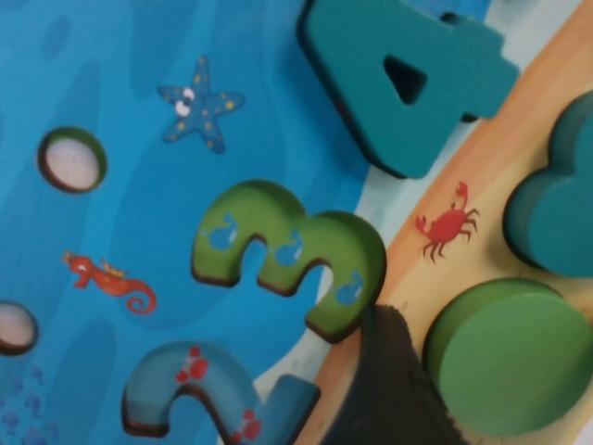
Estimate the distance between the camera and the spot at [130, 69].
A: 10.8 cm
B: 16.0 cm
Answer: A
dist the spot at [520, 338] to the spot at [574, 78]?
A: 2.6 cm
B: 3.7 cm
C: 5.4 cm
Answer: C
How far away does the green disc seen at [514, 356] sit from the point where this was shot?
A: 31.9 cm
B: 12.1 cm
C: 19.7 cm
D: 51.6 cm
Answer: B
